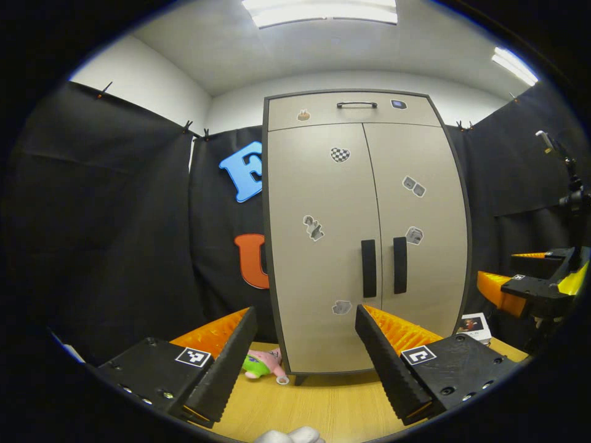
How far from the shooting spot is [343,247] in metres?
0.434

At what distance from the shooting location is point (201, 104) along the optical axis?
1374mm

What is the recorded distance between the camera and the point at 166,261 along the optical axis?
0.740 metres

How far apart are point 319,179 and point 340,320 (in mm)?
400

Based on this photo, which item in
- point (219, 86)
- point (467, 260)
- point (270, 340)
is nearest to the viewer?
point (467, 260)

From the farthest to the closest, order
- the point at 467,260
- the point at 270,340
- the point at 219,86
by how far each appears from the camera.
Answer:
1. the point at 219,86
2. the point at 270,340
3. the point at 467,260

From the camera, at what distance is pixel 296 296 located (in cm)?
44.2

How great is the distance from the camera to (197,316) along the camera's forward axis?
0.832 meters

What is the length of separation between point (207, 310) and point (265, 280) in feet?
1.401

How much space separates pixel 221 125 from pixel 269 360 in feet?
5.998

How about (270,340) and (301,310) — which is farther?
(270,340)

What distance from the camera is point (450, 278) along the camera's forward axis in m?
0.364

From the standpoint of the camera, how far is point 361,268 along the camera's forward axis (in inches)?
16.79

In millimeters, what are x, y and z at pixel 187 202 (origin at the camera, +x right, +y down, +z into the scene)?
(-567, -116, 920)

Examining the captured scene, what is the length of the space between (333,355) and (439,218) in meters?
0.507

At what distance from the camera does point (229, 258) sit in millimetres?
931

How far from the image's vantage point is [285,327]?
44.3 centimetres

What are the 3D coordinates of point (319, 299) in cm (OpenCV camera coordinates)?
(5.5, 21.3, 43.5)

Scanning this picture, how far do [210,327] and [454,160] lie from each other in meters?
0.615

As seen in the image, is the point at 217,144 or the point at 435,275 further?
the point at 217,144

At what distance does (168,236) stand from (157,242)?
0.245 ft

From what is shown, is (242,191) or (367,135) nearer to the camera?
(367,135)

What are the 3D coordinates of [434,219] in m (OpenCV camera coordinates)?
(0.334, -0.008, 0.392)
